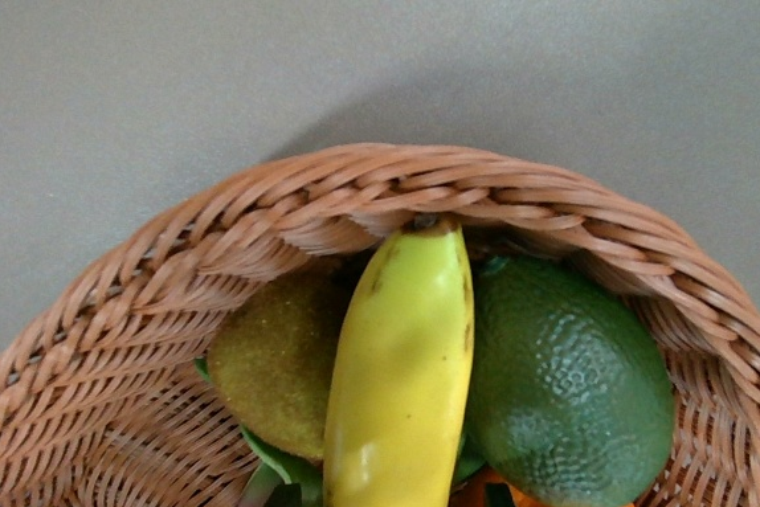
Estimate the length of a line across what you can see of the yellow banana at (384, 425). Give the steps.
Actual span ≈ 3.5 cm
Opposite edges: (326, 425), (461, 426)
Apparent span = √((461 - 326)² + (426 - 425)²) = 135 px
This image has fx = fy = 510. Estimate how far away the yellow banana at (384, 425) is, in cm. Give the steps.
Depth = focal length × actual span / apparent span = 510 × 3.5 / 135 = 13.2 cm
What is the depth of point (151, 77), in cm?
17.2
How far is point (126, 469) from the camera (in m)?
0.232
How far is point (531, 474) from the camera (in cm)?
14.9
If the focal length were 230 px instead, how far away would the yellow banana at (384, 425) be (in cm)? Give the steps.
Depth = focal length × actual span / apparent span = 230 × 3.5 / 135 = 6.0 cm
